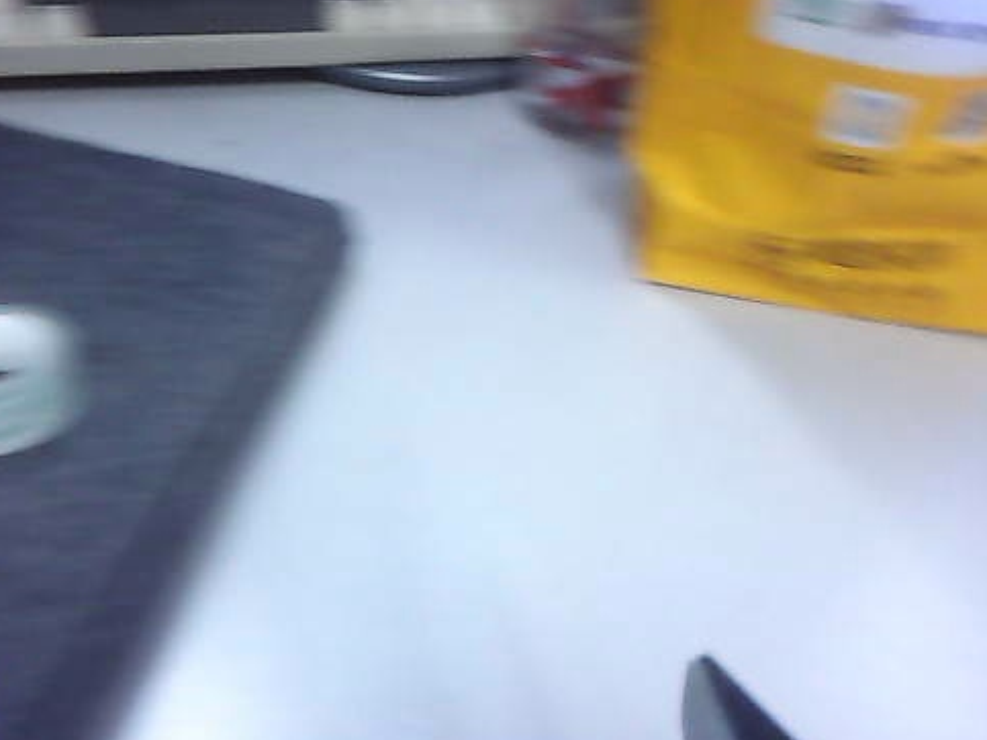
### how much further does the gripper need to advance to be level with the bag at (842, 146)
roughly 9.3 inches

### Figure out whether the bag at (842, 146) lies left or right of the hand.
right

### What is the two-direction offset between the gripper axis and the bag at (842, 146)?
5.9 inches right, then 1.1 inches down

